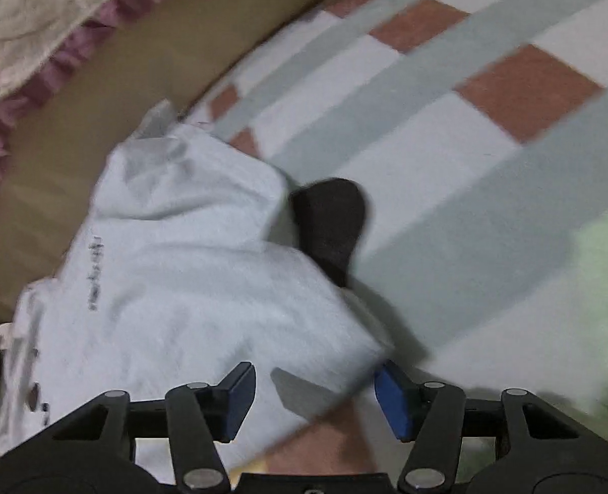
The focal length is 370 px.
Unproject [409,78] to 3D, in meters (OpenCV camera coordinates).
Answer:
(0.067, -0.111, 0.223)

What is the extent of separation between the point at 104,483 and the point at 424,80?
245 millimetres

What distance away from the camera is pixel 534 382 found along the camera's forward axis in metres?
0.108

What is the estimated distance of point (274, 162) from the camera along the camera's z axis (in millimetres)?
265

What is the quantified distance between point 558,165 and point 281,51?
12.49 inches

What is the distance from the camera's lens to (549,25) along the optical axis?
17.0 centimetres

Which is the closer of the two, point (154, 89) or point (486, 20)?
point (486, 20)

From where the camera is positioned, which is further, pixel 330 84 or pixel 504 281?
pixel 330 84

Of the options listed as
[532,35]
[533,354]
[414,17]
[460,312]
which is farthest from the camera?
[414,17]

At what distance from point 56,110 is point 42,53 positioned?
0.298ft

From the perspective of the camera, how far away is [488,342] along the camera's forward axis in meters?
0.125

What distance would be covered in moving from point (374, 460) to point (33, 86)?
0.507 meters

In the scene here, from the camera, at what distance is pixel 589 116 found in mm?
134

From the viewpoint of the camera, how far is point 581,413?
0.301ft

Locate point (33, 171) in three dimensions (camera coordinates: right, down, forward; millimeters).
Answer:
(-400, -122, 446)

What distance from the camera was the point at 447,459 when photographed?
0.057 meters

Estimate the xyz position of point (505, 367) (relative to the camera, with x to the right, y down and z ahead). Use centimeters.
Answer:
(7.3, 4.2, 11.7)

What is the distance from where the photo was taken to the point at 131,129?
45.8 centimetres

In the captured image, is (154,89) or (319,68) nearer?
(319,68)

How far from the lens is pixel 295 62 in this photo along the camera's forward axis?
331 millimetres

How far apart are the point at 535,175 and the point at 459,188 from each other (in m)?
0.037

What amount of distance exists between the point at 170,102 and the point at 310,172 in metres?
0.309

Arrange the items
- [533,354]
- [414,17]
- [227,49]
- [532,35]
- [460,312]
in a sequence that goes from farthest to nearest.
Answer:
1. [227,49]
2. [414,17]
3. [532,35]
4. [460,312]
5. [533,354]
